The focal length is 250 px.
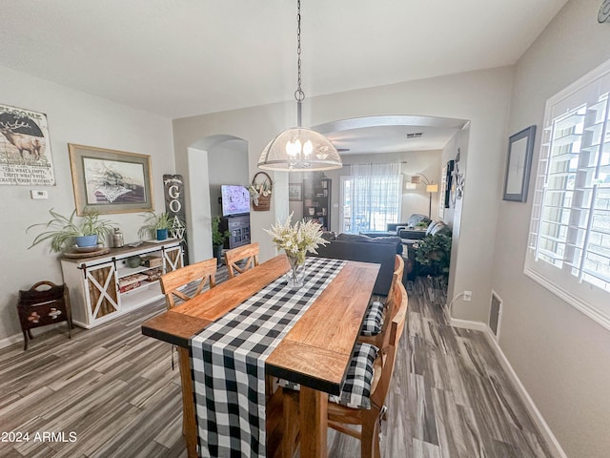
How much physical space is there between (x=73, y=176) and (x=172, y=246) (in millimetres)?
1324

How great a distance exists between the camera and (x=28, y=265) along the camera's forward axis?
98.2 inches

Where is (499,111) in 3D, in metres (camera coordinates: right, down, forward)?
(1.82, -1.10, 2.33)

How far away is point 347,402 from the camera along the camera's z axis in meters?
1.13

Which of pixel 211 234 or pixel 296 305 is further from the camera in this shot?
pixel 211 234

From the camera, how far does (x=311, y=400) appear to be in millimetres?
1001

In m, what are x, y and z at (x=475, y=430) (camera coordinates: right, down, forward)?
(1.05, 1.24, 1.53)

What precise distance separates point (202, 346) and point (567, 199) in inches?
82.4

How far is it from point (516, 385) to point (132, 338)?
335cm

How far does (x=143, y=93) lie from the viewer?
9.48ft

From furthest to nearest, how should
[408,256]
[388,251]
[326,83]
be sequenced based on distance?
1. [408,256]
2. [388,251]
3. [326,83]

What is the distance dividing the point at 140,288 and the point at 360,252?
288 centimetres

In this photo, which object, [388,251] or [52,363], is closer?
[52,363]

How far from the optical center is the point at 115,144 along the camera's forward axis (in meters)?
3.21

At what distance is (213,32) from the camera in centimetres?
182

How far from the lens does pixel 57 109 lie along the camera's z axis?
2646 mm

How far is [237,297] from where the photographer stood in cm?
153

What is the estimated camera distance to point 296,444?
4.50 ft

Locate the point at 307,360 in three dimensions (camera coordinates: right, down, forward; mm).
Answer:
(9, 508, 968)

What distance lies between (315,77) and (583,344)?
276 centimetres

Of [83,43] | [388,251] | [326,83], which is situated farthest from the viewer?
[388,251]

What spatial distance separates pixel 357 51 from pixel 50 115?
10.3 ft
